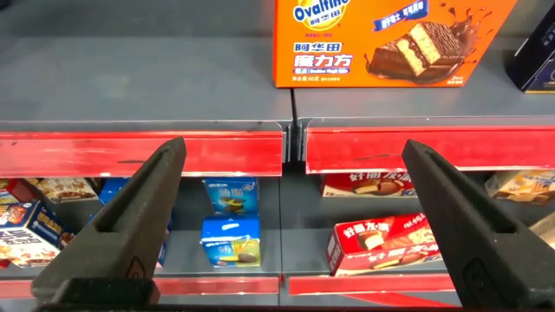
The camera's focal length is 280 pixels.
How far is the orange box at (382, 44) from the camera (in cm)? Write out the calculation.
Actual size ≈ 17.9 cm
Edges: (273, 44), (490, 44)
Size in the image = 490 - 273 = 217 px
Distance = focal length · actual size / size in the image = 280 · 17.9 / 217 = 23.1 cm
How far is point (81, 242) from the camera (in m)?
0.070
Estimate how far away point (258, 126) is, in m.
0.233
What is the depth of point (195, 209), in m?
0.602
